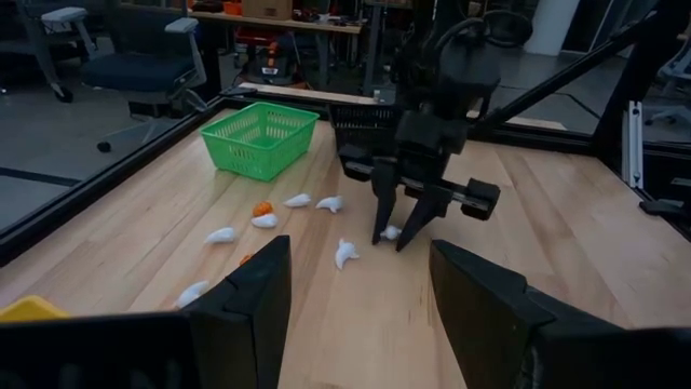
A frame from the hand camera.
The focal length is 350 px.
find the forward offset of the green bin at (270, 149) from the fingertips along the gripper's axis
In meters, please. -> 0.337 m or so.
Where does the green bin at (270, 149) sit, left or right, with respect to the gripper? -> Easy: left.
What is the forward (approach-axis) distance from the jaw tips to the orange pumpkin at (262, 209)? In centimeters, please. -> About 27.8 cm, forward only.
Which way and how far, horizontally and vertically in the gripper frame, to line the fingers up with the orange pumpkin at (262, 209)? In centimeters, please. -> It's 10.9 cm to the left and 9.5 cm down.
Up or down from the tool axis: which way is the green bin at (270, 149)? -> To aim directly at the green bin at (270, 149), the end effector must shift, in its own frame, down.
